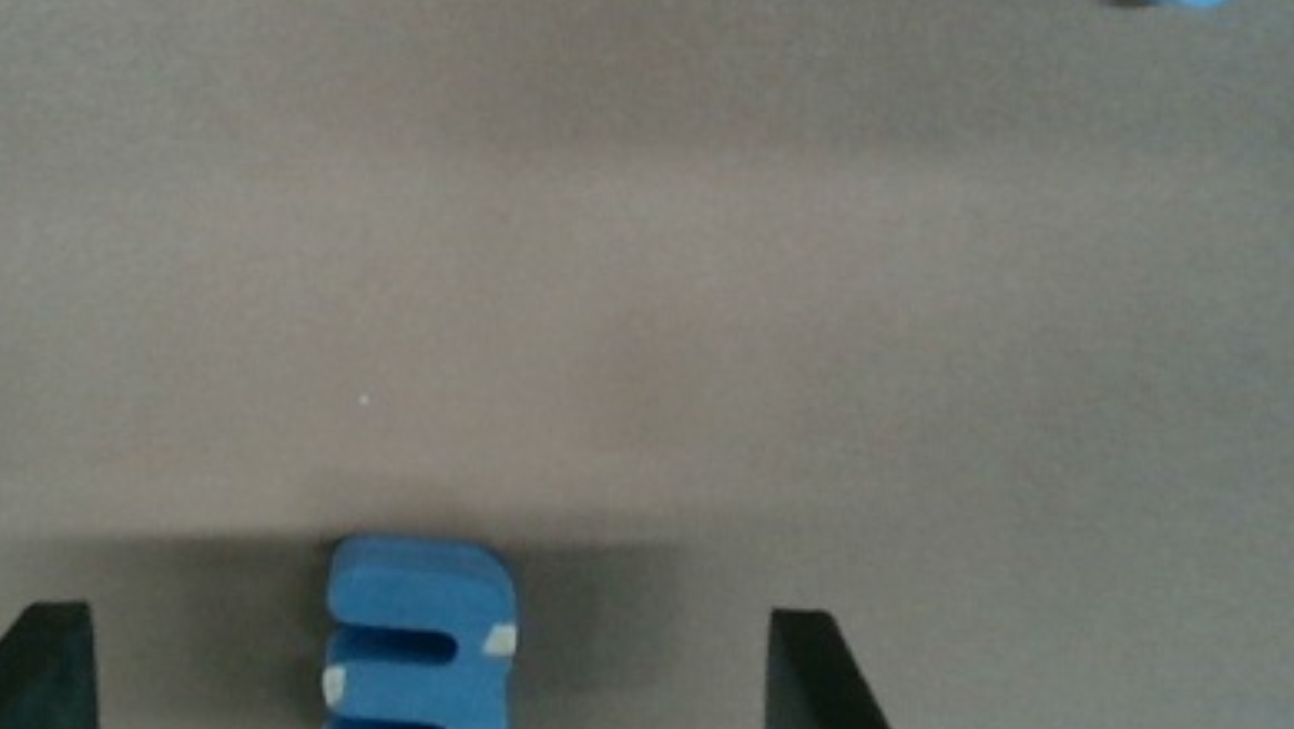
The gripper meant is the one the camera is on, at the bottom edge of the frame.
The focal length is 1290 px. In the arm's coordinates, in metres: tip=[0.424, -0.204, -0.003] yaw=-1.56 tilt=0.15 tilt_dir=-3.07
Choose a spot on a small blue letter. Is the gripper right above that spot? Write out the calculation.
Small blue letter: pixel (420, 674)
Spot straight below the gripper: (428, 694)
Error right in the picture ≈ -0.001 m
Error up in the picture ≈ 0.003 m
Picture right, in the arm's axes = (cos(yaw), sin(yaw)) = (cos(-1.56), sin(-1.56)) = (0.011, -1.000)
Picture up, in the arm's axes = (-sin(yaw), cos(yaw)) = (1.000, 0.011)
Move = error right × picture right + error up × picture up = -0.001 × (0.011, -1.000) + 0.003 × (1.000, 0.011) = (0.003, 0.001) m
New position = tip + move = (0.424, -0.204) + (0.003, 0.001) = (0.427, -0.203) m
Length of the move = √(0.003² + 0.001²) = 0.003 m
Lined up (within 0.02 m)? 0.003 < 0.02, so yes
